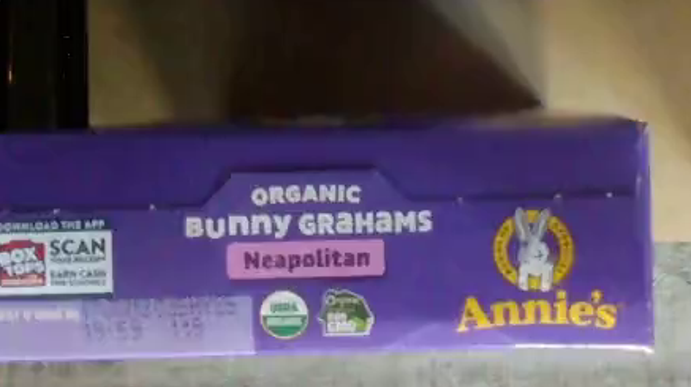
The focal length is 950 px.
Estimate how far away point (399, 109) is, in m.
0.392
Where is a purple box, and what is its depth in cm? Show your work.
Pixel: (143, 244)
Edge pixels: (310, 128), (314, 352)
Span in pixels = sqrt((314 - 310)**2 + (352 - 128)**2) = 224 px
True span ~ 4.4 cm
Distance = focal length * true span / span in pixels = 950 * 4.4 / 224 = 18.7 cm
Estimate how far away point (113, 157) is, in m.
0.193
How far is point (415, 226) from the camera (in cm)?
18.9
